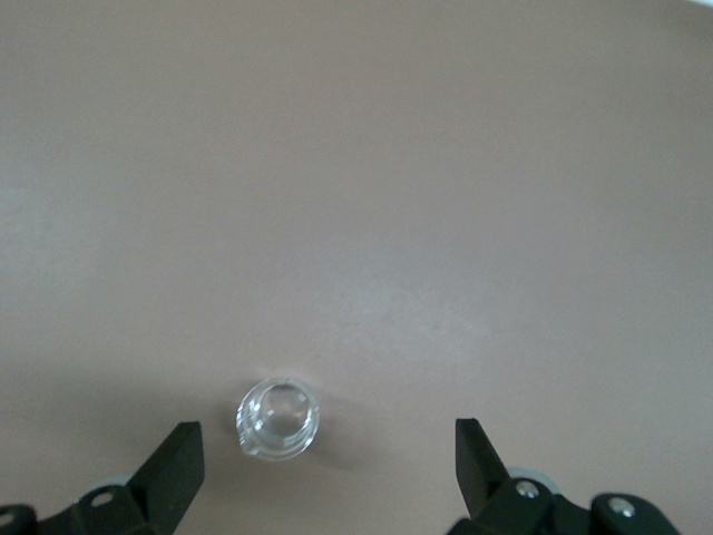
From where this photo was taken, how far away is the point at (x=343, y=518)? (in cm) It's roughly 31.3 centimetres from the lens.
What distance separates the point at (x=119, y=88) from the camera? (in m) About 0.362 metres.
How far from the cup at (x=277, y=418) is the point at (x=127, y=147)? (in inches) My estimate is 9.9 inches.
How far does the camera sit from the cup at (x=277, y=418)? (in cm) It's roughly 32.2 centimetres from the lens.
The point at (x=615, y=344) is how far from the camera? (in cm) It's roughly 35.7 centimetres from the lens.
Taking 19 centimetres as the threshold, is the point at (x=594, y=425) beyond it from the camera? yes
